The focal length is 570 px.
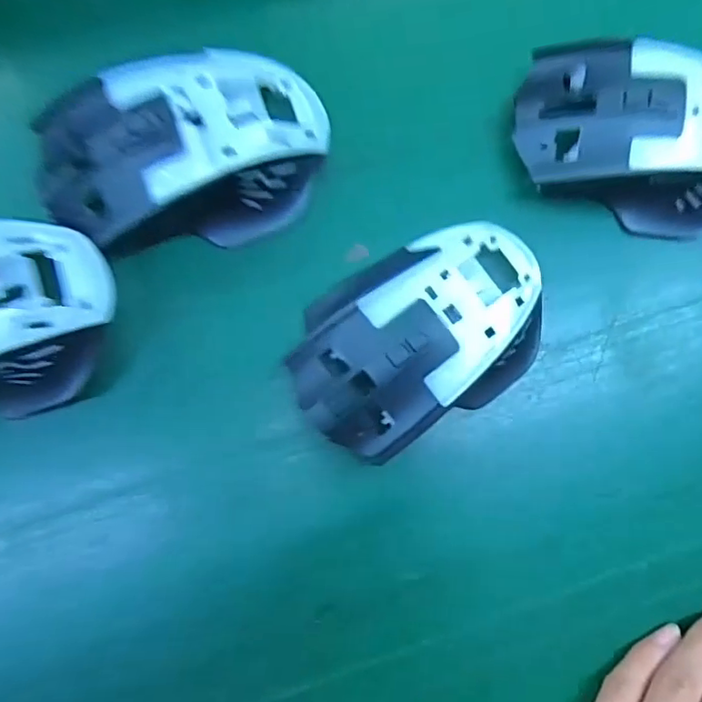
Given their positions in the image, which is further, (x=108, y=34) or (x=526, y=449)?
(x=108, y=34)

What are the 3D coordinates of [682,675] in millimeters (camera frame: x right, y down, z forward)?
(136, 132, 209)

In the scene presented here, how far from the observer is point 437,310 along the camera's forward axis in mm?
218

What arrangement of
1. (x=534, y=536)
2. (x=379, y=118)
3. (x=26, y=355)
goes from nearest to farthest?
1. (x=26, y=355)
2. (x=534, y=536)
3. (x=379, y=118)

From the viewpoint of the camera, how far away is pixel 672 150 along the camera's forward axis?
0.756ft

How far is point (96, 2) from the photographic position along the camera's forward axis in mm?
318

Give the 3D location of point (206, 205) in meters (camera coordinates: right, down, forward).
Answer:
(-0.056, -0.055, 0.238)

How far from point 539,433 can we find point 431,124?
0.272m

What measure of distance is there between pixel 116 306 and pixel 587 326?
201mm

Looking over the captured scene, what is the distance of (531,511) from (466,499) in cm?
3.0

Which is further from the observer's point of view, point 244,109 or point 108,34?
point 108,34

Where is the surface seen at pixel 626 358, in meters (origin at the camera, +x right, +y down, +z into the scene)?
(0.126, 0.005, 0.252)

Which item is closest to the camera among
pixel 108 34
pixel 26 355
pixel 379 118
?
pixel 26 355

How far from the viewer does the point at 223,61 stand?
0.242 m

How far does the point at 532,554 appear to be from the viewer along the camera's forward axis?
0.777 ft

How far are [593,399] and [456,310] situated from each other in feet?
0.268

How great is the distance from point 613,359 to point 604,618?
4.53 inches

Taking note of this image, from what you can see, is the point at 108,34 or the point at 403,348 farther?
the point at 108,34

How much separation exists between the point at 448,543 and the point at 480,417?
0.057 metres

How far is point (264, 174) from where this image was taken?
240 mm

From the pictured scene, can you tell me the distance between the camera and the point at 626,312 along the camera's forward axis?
25.5 cm

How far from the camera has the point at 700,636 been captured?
0.717 feet

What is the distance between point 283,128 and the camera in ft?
0.812
